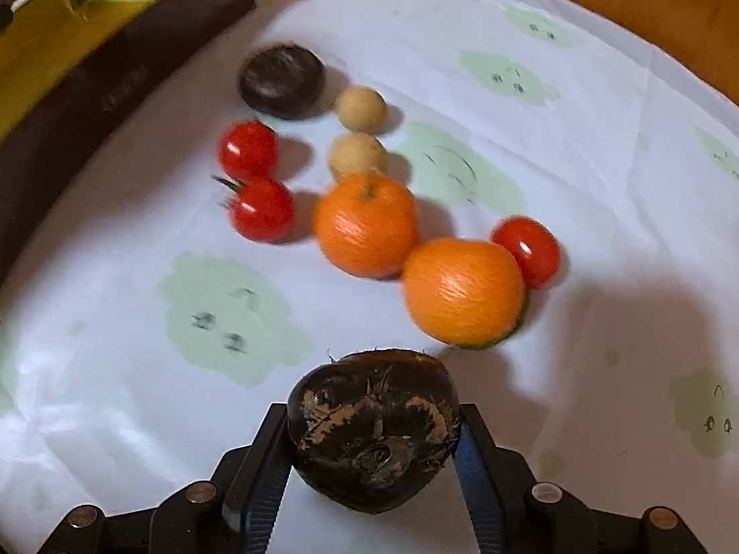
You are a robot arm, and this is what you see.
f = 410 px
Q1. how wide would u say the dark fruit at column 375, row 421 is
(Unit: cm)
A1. 4.4 centimeters wide.

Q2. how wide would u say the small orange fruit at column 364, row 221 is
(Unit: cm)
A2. 3.6 centimeters wide.

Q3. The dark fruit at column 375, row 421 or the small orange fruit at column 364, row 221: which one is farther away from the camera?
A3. That would be the small orange fruit.

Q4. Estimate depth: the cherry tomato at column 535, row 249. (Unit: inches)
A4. Depth: 6.0 inches.

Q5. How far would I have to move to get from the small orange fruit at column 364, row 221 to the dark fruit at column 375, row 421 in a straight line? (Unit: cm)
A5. roughly 7.0 centimeters

